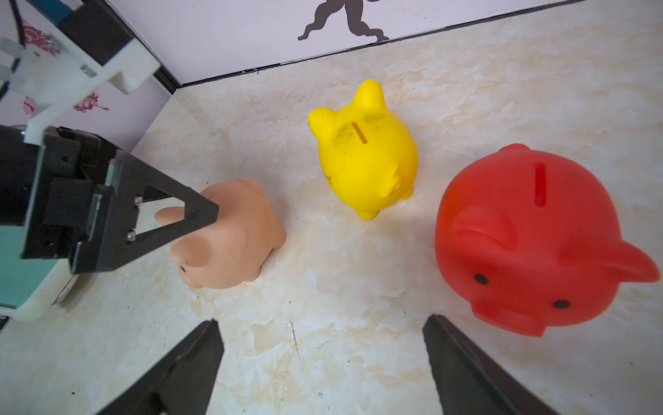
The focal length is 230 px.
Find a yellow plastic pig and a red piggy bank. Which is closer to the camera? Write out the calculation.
Yellow plastic pig: at (367, 147), depth: about 21.2 cm
Red piggy bank: at (535, 257), depth: about 13.0 cm
Comparison: 13.0 < 21.2
Closer: red piggy bank
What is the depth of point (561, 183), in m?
0.141
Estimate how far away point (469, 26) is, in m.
0.390
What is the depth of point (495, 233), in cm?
13.3
